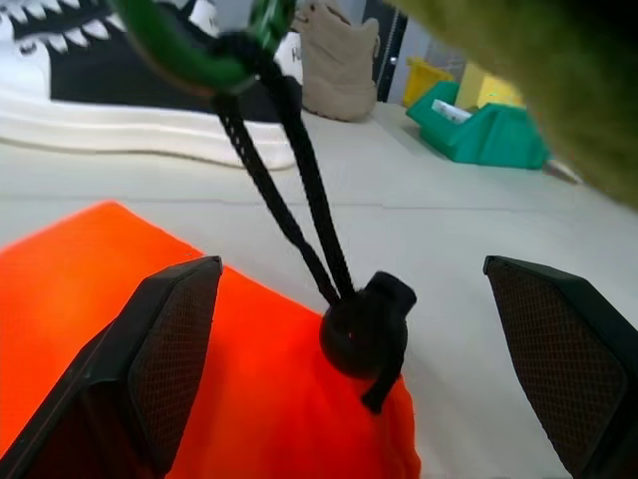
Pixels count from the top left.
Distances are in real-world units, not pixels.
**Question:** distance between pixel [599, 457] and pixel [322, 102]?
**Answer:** roughly 490 millimetres

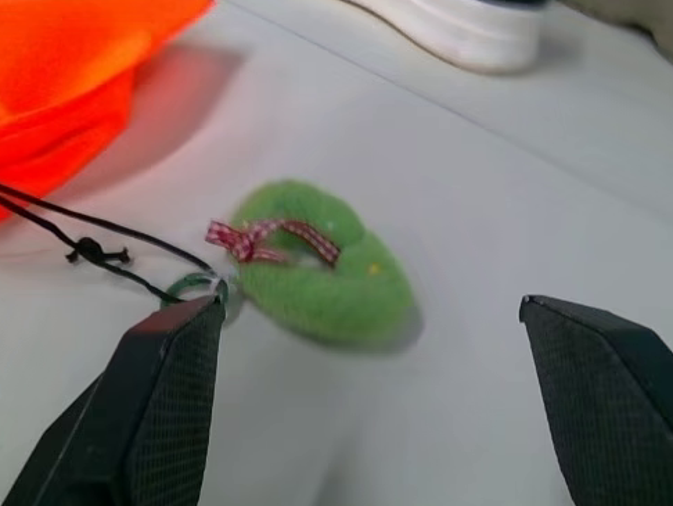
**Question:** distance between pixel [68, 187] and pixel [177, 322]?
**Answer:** roughly 142 millimetres

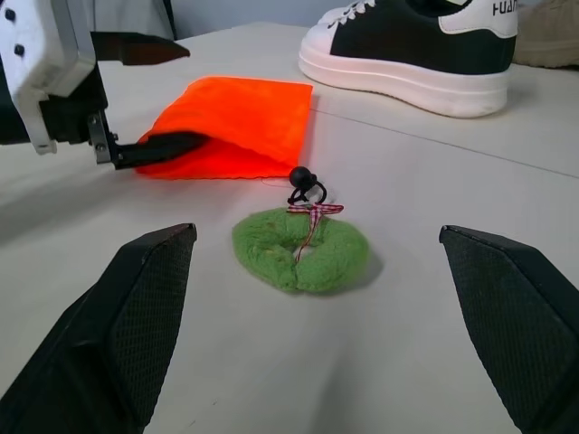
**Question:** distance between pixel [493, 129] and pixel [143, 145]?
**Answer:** roughly 299 millimetres

